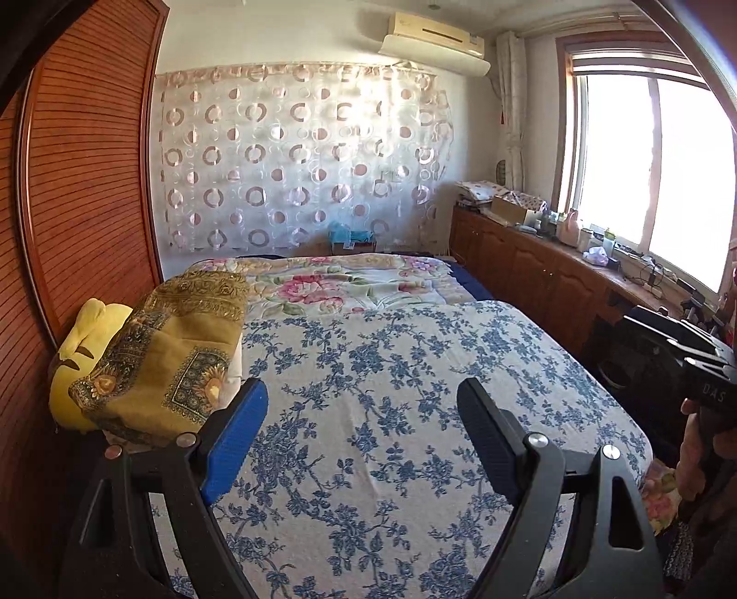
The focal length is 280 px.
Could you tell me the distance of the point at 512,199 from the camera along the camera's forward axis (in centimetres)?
171.0

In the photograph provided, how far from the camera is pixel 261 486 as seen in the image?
215 millimetres

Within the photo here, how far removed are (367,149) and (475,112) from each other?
1024 mm

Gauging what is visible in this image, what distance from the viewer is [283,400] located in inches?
12.38

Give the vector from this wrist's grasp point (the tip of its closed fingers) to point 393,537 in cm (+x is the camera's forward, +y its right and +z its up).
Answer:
(5.2, 2.7, -15.7)

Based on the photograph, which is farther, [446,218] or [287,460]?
[446,218]

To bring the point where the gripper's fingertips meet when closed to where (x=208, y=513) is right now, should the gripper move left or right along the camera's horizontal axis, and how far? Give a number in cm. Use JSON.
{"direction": "left", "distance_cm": 3.5}

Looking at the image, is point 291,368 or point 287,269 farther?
point 287,269

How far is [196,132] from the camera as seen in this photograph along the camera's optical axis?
1456 mm

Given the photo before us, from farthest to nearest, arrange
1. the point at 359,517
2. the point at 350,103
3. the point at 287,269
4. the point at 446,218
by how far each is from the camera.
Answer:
the point at 446,218 > the point at 350,103 > the point at 287,269 > the point at 359,517

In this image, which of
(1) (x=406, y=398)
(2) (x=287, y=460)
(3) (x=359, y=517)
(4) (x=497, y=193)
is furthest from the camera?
(4) (x=497, y=193)

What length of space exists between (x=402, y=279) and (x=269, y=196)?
120.4 centimetres

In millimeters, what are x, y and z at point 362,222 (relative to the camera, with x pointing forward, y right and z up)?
(2104, 5, 666)

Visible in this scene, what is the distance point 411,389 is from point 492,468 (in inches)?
10.89

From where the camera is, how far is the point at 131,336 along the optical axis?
0.257m

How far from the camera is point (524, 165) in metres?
1.744

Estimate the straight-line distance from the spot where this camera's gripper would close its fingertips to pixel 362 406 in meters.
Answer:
0.202

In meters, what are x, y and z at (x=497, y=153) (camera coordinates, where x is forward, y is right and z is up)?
(2.009, 1.186, 1.372)

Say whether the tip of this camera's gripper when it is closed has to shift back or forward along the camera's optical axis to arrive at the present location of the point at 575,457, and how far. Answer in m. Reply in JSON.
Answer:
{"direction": "back", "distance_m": 0.072}

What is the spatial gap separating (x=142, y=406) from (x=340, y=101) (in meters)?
2.105

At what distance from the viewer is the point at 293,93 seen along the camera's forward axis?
150.6cm

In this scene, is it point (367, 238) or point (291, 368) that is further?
point (367, 238)

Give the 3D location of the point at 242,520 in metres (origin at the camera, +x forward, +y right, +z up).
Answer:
(0.180, -0.103, -0.182)

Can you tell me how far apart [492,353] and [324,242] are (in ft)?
6.111

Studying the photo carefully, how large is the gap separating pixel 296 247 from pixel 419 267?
103.3cm

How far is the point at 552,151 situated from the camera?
4.798 ft

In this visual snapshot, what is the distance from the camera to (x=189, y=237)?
1.821m
